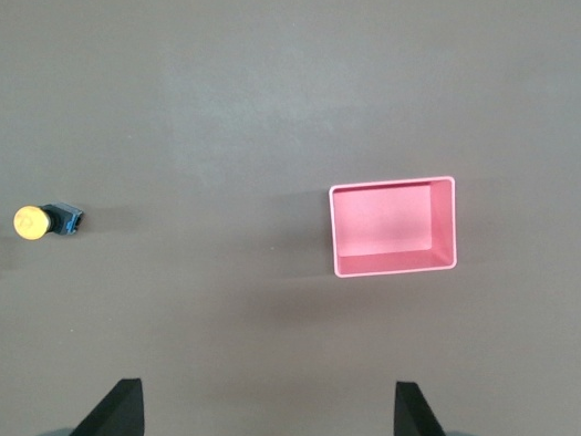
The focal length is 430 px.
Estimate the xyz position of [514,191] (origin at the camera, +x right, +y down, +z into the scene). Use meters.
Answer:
(0.294, -0.034, 0.555)

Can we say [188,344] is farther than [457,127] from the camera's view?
Yes

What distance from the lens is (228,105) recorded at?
21.69 inches

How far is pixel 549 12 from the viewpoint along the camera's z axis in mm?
526

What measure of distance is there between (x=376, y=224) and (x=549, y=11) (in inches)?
13.20

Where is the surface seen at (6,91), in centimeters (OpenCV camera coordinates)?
(-36.1, -16.1, 55.6)

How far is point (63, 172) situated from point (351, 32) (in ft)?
1.344

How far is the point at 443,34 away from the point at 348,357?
44.1 centimetres

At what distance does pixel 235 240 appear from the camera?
573mm

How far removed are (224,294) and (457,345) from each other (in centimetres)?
33.2

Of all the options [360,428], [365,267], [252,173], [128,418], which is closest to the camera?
[128,418]

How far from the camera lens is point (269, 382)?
598 mm

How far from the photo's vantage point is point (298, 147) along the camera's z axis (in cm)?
55.5

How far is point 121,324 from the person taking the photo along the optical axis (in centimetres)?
59.3

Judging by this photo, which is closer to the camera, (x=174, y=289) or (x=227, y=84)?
(x=227, y=84)

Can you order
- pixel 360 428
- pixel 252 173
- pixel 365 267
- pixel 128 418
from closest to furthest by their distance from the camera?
pixel 128 418, pixel 365 267, pixel 252 173, pixel 360 428

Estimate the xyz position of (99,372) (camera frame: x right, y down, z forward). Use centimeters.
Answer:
(-27.2, 22.0, 60.3)

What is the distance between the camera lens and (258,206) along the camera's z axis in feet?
1.858

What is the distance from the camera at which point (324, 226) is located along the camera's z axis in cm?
56.8

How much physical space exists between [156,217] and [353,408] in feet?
1.262

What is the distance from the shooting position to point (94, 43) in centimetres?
54.6

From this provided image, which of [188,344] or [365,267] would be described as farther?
[188,344]

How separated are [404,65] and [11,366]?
676 millimetres
